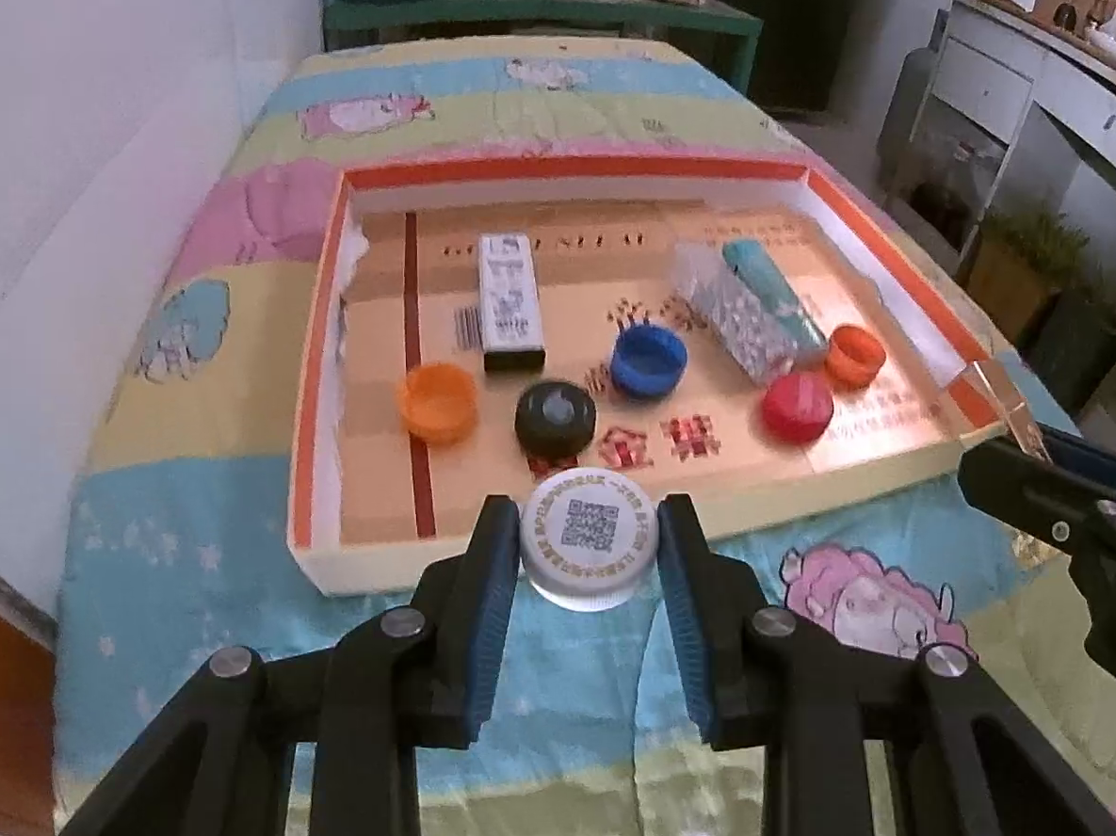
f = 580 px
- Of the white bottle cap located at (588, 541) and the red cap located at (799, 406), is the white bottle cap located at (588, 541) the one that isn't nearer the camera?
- No
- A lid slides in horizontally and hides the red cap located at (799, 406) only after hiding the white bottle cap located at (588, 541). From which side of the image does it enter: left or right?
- Left
